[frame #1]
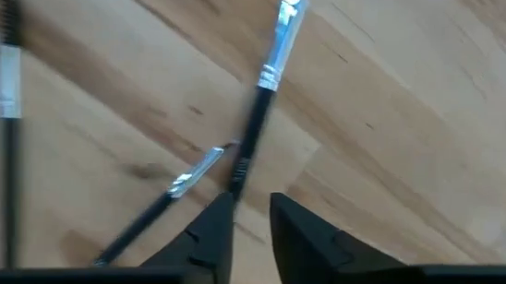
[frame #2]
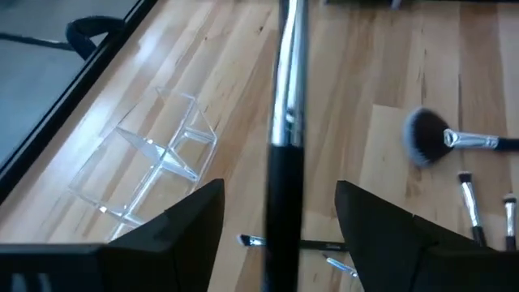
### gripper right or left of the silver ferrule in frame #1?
right

